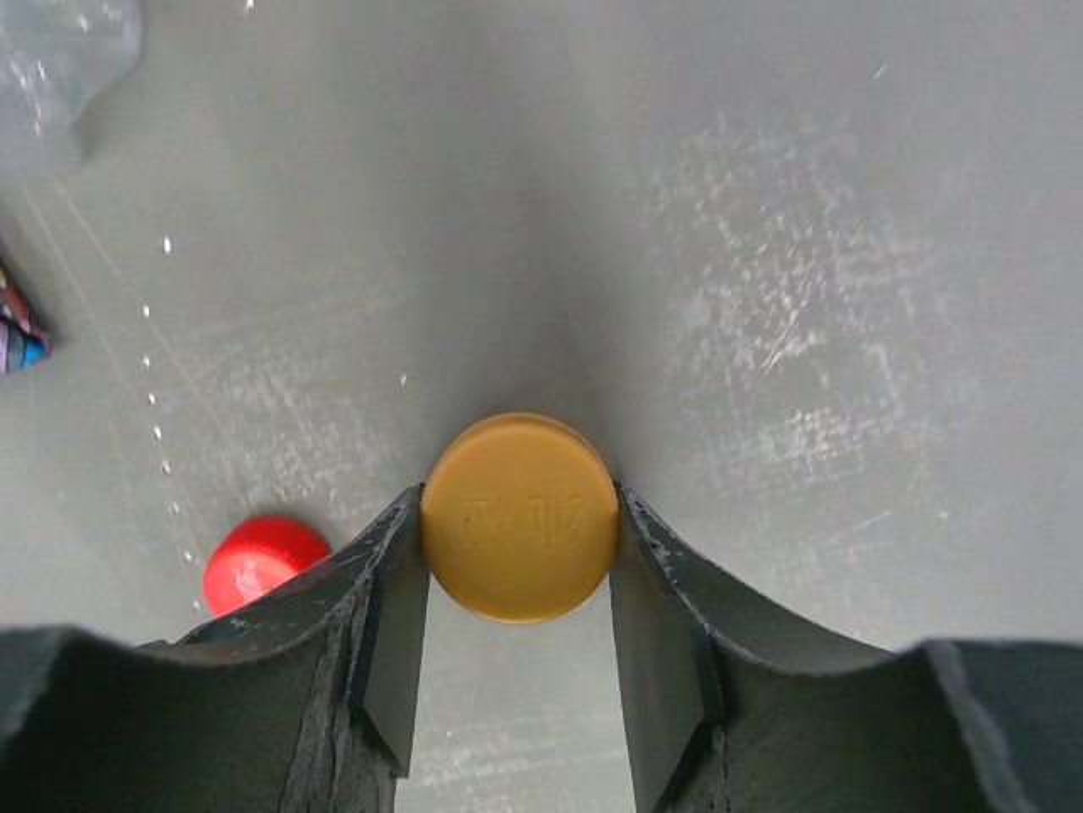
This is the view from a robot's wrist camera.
Q1. Between the orange cap at column 520, row 495 and the red cap at column 264, row 551, which is at greater depth?
(a) the red cap
(b) the orange cap
A1. a

Q2. Quick one: is the orange cap at column 520, row 495 under 6 cm wide?
(a) No
(b) Yes
A2. b

